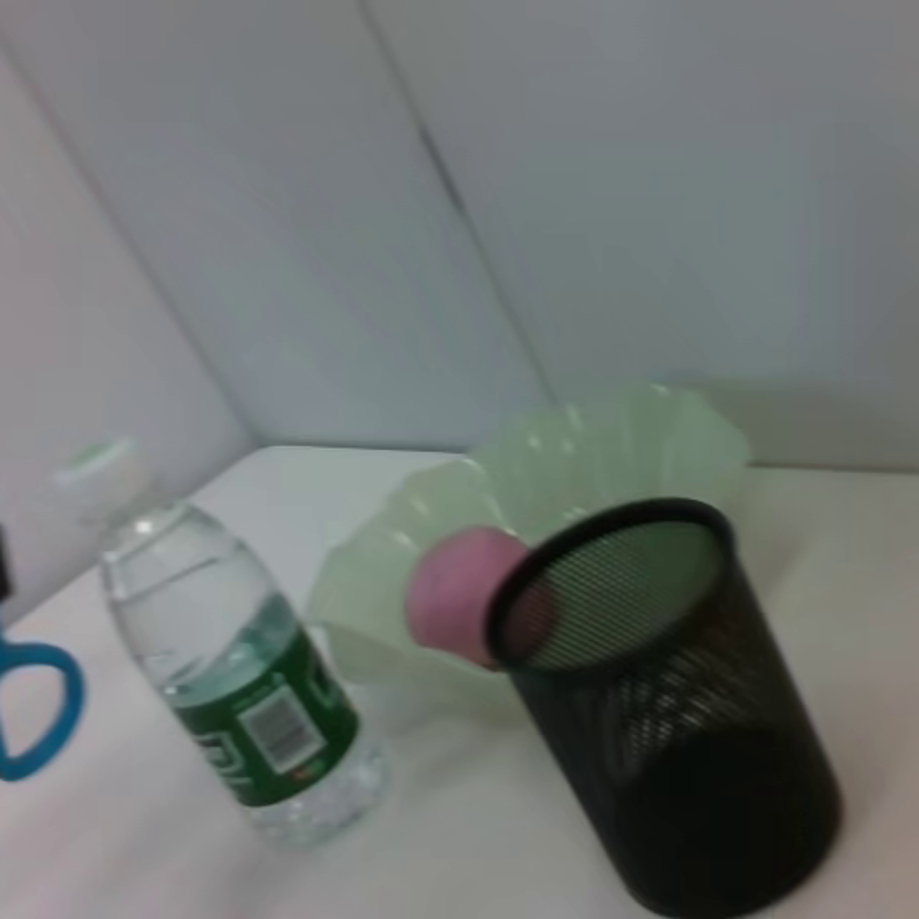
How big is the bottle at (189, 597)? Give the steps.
Real size: about 17.8 cm
Edge pixels: (90, 448), (341, 826)
Size in the image = sqrt((341 - 90)^2 + (826 - 448)^2) = 454 px
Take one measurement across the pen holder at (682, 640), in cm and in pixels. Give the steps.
Real size: about 7.3 cm
Edge pixels: (558, 762), (784, 667)
Size in the image = sqrt((784 - 558)^2 + (762 - 667)^2) = 245 px
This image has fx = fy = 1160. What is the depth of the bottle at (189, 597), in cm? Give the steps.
Distance from the camera = focal length * real size / size in the image = 1160 * 17.8 / 454 = 45.5 cm
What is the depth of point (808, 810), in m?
0.351
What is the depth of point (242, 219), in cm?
77.3
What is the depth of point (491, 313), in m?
0.656
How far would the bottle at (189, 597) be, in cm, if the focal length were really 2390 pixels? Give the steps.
Distance from the camera = focal length * real size / size in the image = 2390 * 17.8 / 454 = 93.7 cm
